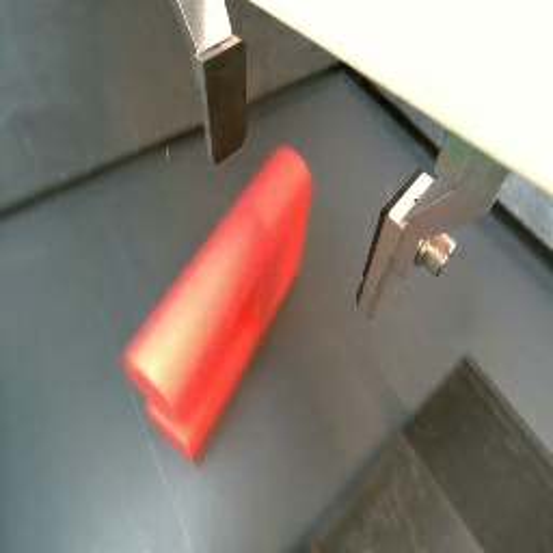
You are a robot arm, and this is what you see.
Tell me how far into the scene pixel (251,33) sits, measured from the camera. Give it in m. Maybe 0.263 m.
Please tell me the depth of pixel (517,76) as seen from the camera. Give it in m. Around 0.055 m.
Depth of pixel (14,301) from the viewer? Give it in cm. Around 18.6 cm.
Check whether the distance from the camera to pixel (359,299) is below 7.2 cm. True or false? False
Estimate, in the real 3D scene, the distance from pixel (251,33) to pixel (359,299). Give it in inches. Roughly 7.9 in in a straight line.
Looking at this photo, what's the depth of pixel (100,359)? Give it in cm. The camera is 17.4 cm from pixel (100,359).
